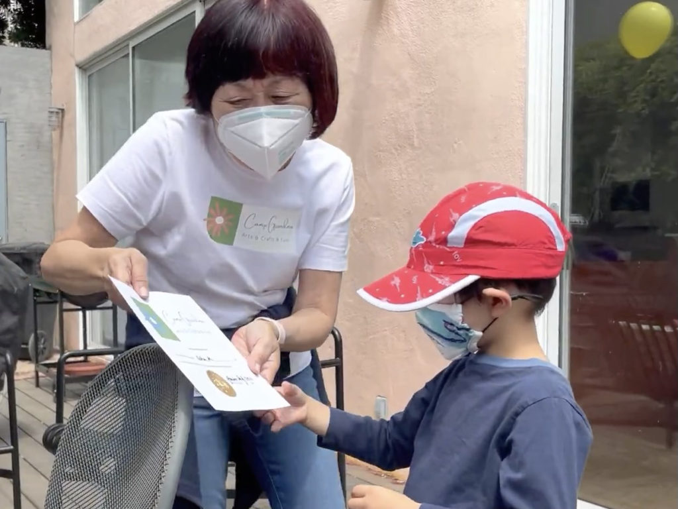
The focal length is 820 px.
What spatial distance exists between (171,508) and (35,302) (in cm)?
547

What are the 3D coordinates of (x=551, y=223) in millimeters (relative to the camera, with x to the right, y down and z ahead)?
(347, -51, 1341)

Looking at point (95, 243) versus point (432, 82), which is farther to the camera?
point (432, 82)

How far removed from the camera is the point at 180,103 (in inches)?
238

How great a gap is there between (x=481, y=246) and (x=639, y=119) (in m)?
1.90

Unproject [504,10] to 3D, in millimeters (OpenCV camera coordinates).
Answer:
(657, -964, 3244)

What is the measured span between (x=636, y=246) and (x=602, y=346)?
432 millimetres

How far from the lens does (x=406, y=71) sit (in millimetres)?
3797

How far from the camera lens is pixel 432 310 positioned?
1.41 metres

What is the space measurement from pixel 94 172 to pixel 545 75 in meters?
5.88

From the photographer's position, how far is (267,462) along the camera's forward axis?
1706 mm

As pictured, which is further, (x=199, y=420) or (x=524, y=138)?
(x=524, y=138)

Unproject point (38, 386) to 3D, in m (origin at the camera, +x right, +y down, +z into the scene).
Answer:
(-2.35, 1.02, 6.39)

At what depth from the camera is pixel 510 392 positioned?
1280 millimetres

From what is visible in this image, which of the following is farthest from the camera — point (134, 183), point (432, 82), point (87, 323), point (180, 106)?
point (87, 323)

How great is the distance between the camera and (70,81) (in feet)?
27.5

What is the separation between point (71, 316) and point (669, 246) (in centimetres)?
662

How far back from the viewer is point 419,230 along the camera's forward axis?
144 cm

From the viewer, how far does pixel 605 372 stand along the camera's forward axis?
3.21 meters

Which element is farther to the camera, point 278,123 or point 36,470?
point 36,470

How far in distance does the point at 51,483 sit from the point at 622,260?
7.59 ft

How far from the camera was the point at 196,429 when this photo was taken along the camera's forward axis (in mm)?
1594

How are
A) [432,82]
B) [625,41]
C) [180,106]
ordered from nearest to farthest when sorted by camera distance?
[625,41], [432,82], [180,106]
